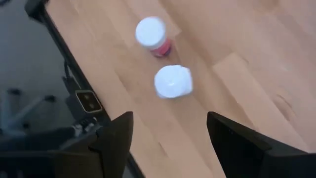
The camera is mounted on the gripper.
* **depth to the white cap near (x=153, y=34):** 8.1 inches
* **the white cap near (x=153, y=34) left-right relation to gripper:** Left
